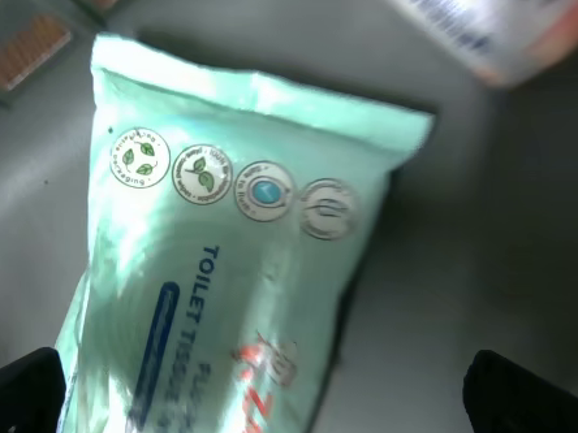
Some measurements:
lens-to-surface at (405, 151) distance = 111 millimeters
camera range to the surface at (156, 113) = 106 millimeters
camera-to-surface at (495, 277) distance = 119 millimeters
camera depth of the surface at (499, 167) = 118 millimeters
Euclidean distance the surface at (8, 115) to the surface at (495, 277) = 146 millimeters
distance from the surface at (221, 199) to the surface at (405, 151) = 49 millimeters
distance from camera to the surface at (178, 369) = 105 millimeters
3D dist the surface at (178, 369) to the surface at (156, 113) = 66 millimeters
